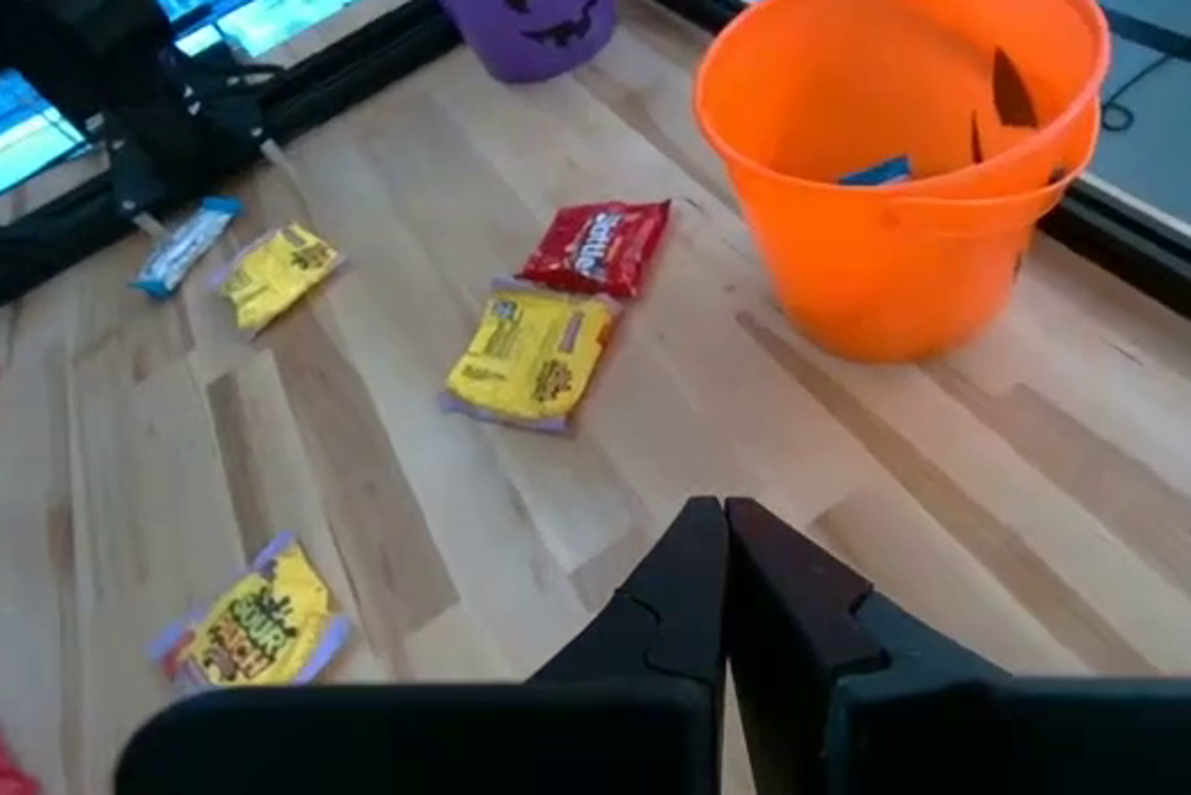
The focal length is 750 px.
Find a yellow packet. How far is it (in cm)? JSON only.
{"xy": [287, 262], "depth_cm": 47.5}
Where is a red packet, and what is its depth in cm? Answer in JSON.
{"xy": [603, 239], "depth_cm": 41.3}
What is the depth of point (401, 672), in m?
0.310
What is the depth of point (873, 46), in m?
0.334
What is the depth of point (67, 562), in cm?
39.3
